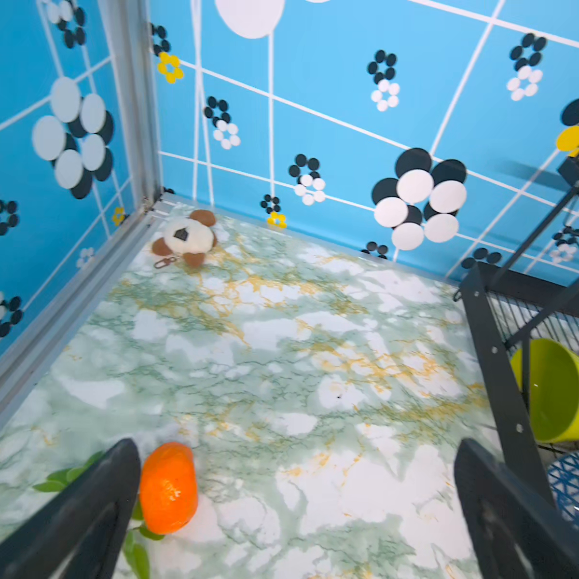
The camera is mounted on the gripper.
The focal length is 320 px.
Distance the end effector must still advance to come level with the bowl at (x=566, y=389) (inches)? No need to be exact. Around 8 inches to go.
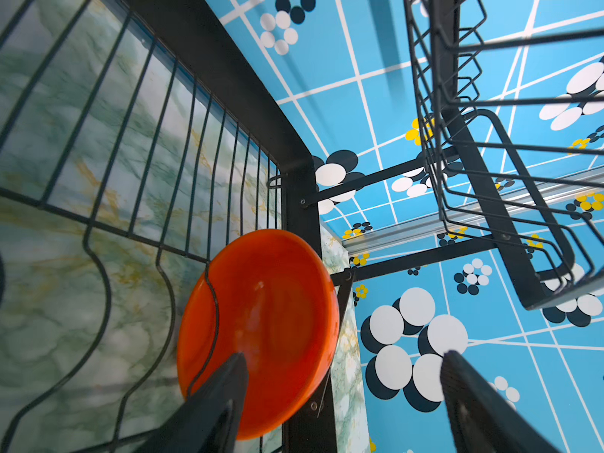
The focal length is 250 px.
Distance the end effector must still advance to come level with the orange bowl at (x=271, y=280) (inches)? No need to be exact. Around 4 inches to go.
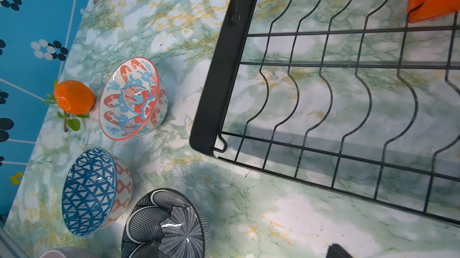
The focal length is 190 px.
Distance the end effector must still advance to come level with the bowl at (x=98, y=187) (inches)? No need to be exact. Around 7 inches to go.
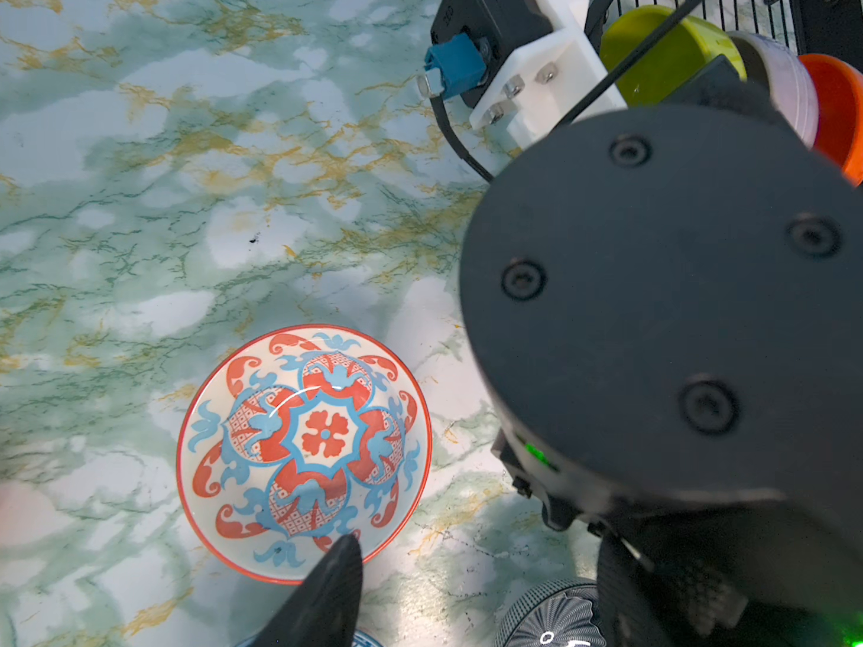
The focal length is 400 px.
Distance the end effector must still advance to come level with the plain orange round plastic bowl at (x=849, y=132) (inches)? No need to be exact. Around 8 inches to go.
